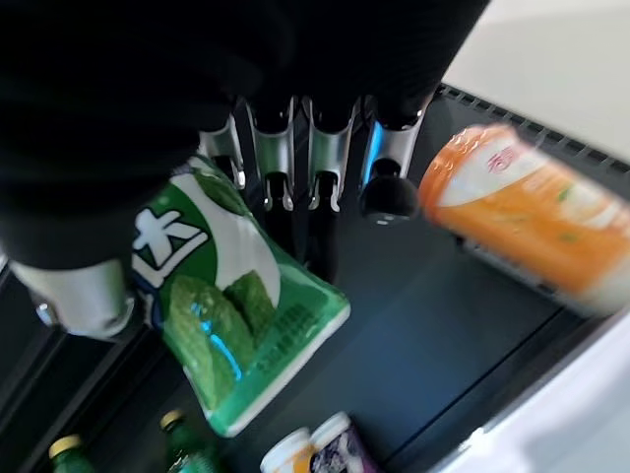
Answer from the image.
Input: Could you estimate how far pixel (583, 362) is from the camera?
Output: Approx. 17.8 centimetres
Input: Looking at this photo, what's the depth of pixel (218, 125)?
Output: Approx. 5.9 centimetres
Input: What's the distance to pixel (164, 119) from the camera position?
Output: Approx. 5.1 centimetres
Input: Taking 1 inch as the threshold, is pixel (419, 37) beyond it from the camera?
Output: Yep
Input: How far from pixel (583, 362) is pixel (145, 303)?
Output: Approx. 23.1 centimetres
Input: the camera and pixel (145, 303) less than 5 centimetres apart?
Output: Nope
